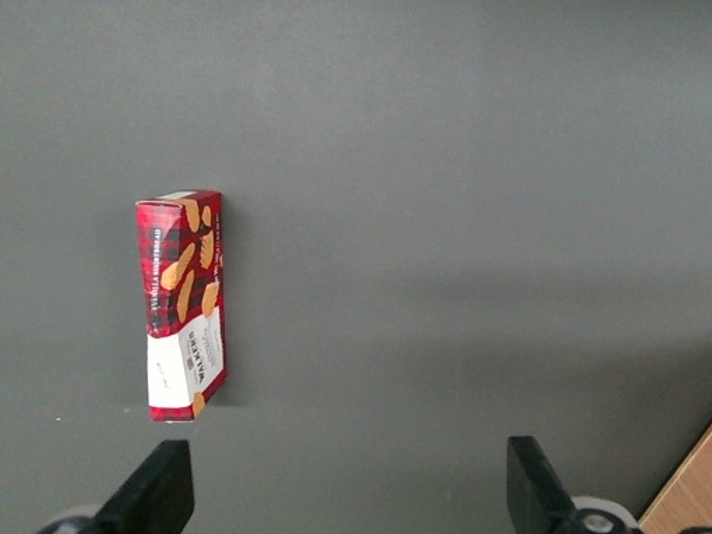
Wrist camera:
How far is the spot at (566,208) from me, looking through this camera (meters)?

I'd say 0.527 meters.

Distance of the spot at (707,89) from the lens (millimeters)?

496 millimeters from the camera.

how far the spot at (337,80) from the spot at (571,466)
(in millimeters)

Around 508 millimeters.

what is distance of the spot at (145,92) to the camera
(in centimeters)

Roughly 51.4 centimeters.

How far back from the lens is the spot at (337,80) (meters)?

0.505 meters or so.

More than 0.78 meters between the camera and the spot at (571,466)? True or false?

false

